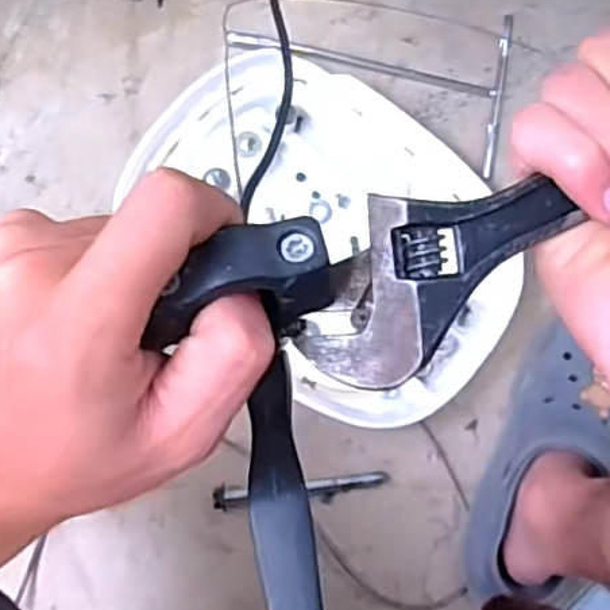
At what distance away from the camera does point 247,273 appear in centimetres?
19.7

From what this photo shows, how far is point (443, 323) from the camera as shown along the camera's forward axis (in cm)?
22.5

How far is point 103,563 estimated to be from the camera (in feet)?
2.277

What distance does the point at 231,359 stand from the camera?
19.5 centimetres

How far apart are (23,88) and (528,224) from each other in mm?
655

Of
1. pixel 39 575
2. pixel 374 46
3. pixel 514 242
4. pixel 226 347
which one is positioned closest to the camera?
pixel 226 347

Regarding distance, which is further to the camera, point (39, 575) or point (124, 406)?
point (39, 575)

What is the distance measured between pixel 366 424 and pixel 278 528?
449 mm

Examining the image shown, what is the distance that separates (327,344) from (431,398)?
0.464 meters

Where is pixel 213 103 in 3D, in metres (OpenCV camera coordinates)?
(-0.088, -0.194, 0.728)

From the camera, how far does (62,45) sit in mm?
753

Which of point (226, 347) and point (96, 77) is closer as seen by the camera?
point (226, 347)

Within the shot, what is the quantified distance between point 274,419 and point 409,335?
55 millimetres

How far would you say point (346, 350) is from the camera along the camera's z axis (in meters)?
0.228

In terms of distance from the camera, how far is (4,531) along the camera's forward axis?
222mm

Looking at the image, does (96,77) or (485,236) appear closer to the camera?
(485,236)

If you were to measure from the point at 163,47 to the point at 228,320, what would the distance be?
0.633 meters

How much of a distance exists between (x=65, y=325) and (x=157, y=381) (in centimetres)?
3.4

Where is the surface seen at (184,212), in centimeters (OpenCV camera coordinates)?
(-2.8, -2.2, 18.1)

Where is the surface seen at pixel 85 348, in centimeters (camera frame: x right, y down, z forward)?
(-5.0, 1.0, 17.9)

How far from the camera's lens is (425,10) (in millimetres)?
771

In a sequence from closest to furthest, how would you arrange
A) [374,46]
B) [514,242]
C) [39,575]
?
1. [514,242]
2. [39,575]
3. [374,46]

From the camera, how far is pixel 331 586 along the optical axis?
70.1 centimetres
